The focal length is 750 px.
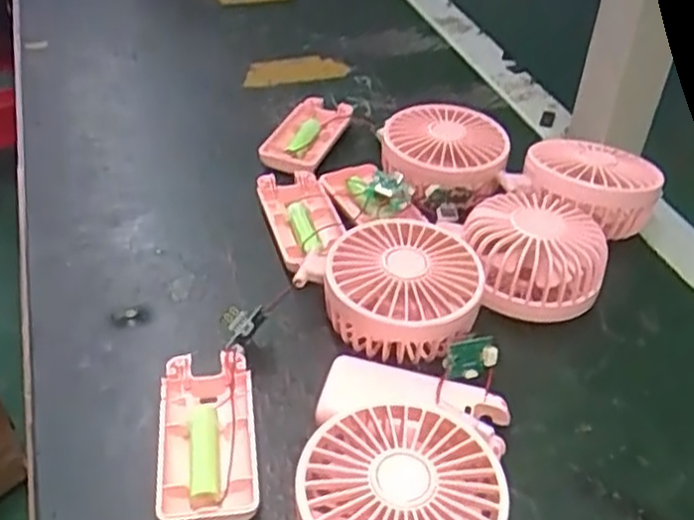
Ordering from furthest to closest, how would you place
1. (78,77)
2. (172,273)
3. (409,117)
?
1. (78,77)
2. (409,117)
3. (172,273)

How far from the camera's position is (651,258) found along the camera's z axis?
500mm

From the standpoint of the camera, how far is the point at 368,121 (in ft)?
2.052

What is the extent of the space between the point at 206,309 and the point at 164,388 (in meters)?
0.070

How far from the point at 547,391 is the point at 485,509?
0.114 metres

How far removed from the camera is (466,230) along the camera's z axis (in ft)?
1.496

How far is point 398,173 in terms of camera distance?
50.8 centimetres

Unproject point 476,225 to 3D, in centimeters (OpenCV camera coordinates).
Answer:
(7.8, -2.1, 45.3)

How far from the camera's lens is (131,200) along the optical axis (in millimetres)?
514

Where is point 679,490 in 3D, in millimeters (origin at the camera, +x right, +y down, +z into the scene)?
(163, 113, 364)

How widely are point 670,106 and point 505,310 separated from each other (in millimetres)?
229

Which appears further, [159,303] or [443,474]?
[159,303]

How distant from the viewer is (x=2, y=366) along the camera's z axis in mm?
1329

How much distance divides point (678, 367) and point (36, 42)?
2.014 ft

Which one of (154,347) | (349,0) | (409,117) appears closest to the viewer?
(154,347)

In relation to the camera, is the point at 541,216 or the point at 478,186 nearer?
the point at 541,216

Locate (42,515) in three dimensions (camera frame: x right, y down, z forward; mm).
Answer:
(-138, 116, 338)

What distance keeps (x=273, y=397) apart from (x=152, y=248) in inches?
5.77

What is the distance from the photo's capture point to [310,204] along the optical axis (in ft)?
1.658

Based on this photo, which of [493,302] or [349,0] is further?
[349,0]

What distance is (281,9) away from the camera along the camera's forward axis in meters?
0.852

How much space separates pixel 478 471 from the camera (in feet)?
1.047

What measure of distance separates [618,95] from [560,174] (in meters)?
0.084
